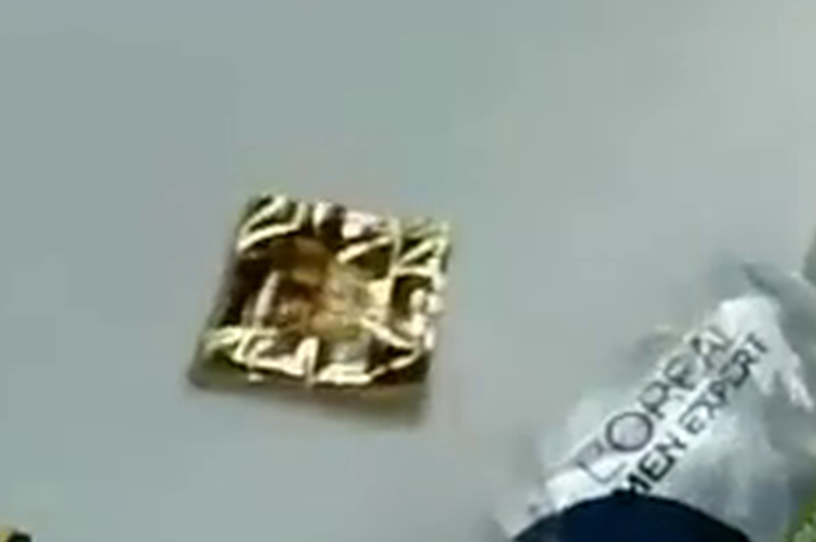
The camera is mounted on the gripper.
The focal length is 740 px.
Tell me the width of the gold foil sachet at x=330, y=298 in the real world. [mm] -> 61 millimetres
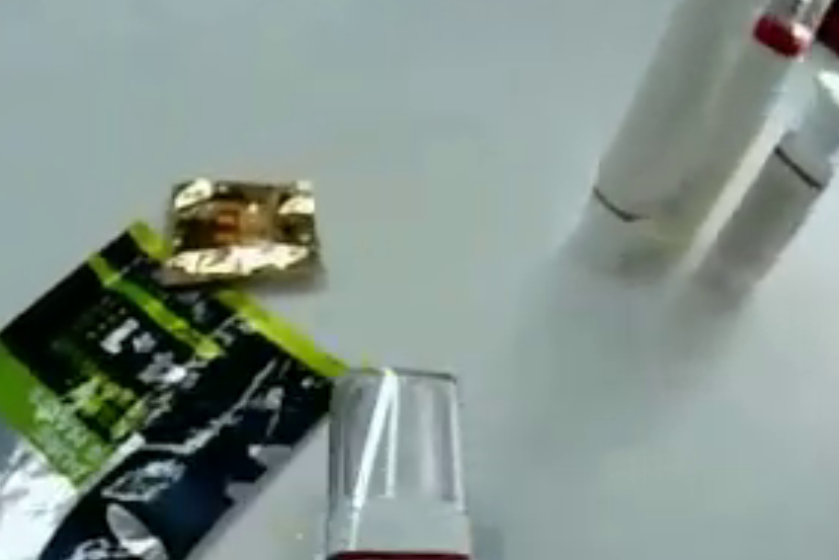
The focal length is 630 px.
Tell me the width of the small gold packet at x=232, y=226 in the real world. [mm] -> 62 millimetres
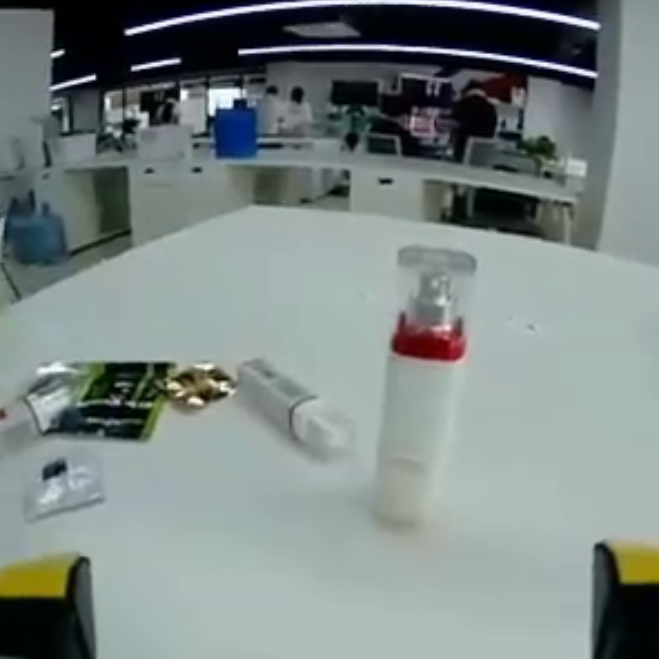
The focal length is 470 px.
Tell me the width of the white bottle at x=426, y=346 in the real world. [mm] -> 40 millimetres
